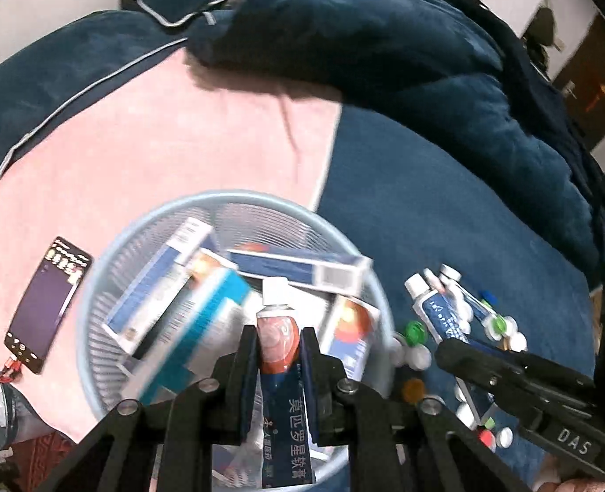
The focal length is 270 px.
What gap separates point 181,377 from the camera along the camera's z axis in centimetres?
14.5

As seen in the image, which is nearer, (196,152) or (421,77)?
(196,152)

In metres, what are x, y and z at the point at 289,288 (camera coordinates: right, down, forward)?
(-0.010, 0.035, 0.225)

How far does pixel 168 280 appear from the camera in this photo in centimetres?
18.9

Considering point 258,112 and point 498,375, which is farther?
point 258,112

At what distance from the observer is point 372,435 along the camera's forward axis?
56 millimetres

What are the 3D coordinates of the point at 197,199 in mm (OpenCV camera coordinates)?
(-91, -42, 222)

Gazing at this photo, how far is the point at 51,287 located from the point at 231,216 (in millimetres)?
224

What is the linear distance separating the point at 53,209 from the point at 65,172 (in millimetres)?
64

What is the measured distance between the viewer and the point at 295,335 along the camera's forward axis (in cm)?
11.2

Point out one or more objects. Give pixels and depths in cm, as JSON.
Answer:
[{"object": "blue-and-orange ointment tube", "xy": [282, 369], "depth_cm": 10.4}]

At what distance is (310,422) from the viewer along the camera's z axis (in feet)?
0.23

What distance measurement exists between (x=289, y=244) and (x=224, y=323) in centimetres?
11.5

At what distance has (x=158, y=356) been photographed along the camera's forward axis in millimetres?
142

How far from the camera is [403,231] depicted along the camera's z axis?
15.03 inches

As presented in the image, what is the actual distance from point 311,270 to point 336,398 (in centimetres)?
14.4

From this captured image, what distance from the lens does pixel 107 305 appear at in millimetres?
171

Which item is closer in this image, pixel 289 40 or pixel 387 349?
pixel 387 349
